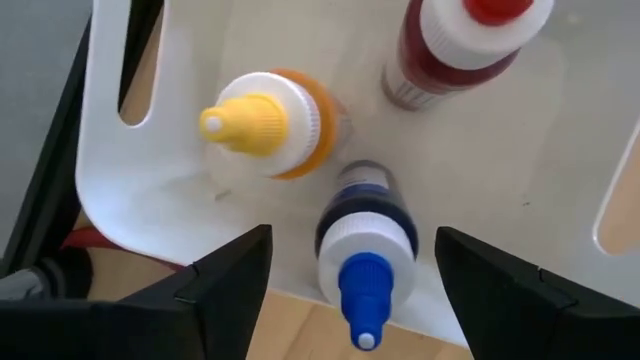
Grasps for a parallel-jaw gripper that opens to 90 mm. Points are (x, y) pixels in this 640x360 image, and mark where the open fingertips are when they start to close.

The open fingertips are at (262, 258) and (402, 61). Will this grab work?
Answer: No

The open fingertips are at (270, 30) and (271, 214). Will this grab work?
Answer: Yes

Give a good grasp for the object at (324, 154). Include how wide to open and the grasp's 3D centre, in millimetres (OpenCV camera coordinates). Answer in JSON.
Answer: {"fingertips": [[281, 213], [282, 32]], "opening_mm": 49, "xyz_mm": [-11, -15, 89]}

